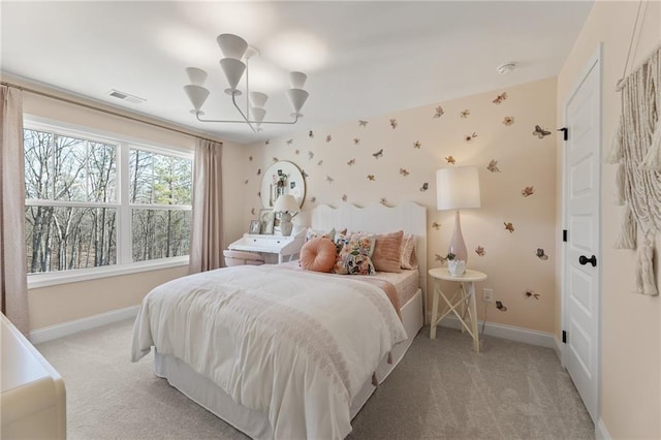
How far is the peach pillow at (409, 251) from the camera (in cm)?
287.0
